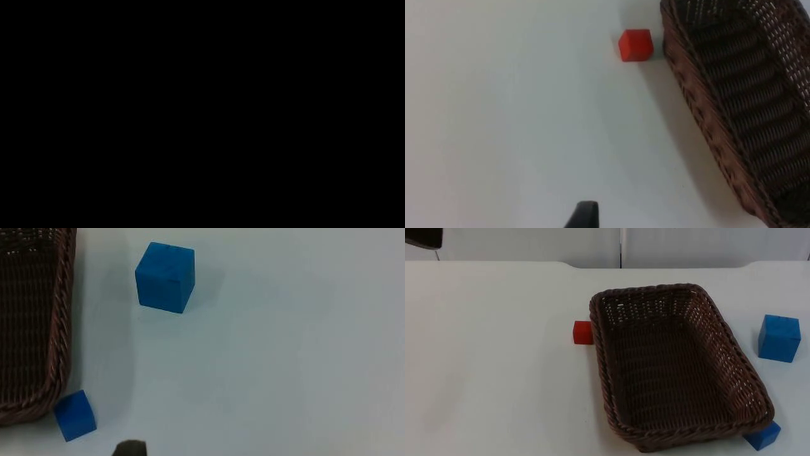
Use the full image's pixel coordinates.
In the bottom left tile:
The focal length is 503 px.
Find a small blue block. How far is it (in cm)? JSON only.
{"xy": [75, 415], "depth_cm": 42.4}
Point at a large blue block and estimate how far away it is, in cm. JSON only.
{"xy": [166, 276], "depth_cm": 49.6}
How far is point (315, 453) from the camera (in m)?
0.418
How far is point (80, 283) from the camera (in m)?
0.570
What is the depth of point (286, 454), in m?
0.419
